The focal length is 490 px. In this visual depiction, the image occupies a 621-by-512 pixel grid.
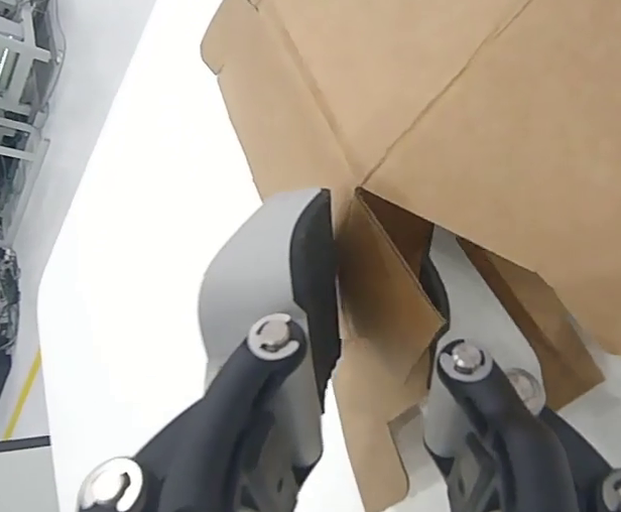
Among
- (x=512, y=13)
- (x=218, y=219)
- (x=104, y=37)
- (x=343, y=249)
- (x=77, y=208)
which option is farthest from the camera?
(x=104, y=37)

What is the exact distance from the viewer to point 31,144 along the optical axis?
3.37 metres

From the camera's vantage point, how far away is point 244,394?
0.08m

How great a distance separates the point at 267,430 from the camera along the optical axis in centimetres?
8.2

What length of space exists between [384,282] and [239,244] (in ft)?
0.11

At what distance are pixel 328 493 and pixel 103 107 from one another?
2.72m

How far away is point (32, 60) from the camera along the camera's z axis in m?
3.28

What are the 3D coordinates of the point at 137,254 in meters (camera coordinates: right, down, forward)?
(-0.111, -0.001, 0.325)

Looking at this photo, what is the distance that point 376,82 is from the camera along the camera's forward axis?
108 millimetres

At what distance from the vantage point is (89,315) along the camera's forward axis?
0.38 m

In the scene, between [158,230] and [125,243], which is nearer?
[158,230]

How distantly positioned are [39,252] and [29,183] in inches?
24.13

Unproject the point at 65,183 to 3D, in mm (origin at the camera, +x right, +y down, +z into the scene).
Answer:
(-1403, -414, 2883)

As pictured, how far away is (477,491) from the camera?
0.247 feet

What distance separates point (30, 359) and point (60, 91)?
5.472ft

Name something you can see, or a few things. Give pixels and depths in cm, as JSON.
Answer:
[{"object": "partly folded carton", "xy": [524, 34], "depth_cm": 8.9}]

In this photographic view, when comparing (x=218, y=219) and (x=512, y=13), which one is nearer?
(x=512, y=13)

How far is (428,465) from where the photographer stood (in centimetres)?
14.9
